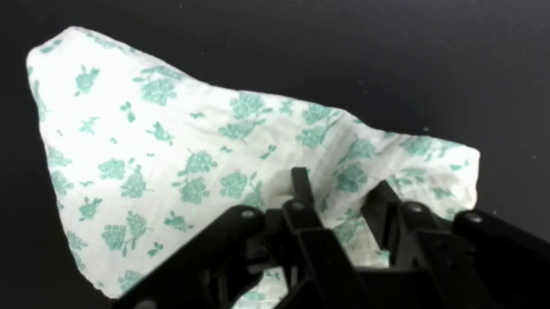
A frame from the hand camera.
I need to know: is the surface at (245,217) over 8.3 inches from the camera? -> no
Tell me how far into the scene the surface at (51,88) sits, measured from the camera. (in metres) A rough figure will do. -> approximately 0.15 metres
